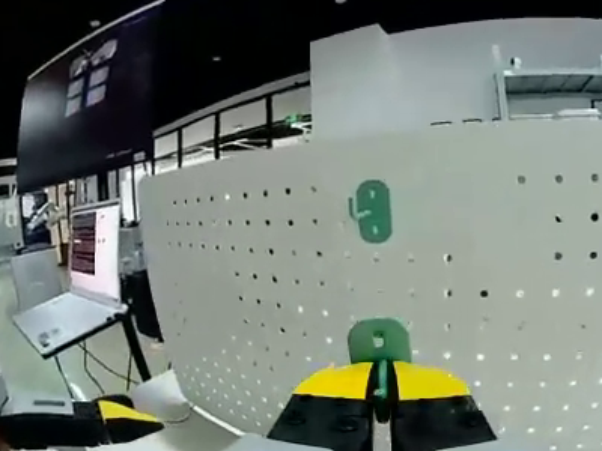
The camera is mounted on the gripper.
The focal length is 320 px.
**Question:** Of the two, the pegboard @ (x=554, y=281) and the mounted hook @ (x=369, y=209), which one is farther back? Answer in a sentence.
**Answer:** The mounted hook is the more distant one.

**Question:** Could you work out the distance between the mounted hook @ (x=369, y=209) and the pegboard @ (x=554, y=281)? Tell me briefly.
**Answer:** Straight line: 14 cm.

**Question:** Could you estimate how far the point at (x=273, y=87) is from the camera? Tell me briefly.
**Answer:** Estimated at 382 cm.

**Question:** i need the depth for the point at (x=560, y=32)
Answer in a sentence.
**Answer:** It's about 158 cm away.

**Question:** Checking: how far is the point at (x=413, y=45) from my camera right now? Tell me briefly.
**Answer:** 238 cm.

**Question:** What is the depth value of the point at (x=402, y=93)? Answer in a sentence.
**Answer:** That's 250 cm.

